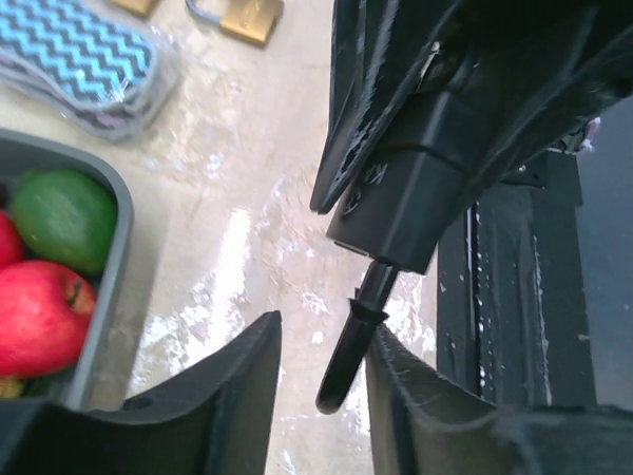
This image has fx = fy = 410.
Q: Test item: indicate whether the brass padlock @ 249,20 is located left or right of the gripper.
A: That's left.
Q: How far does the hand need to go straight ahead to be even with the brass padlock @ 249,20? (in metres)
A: Approx. 0.40 metres.
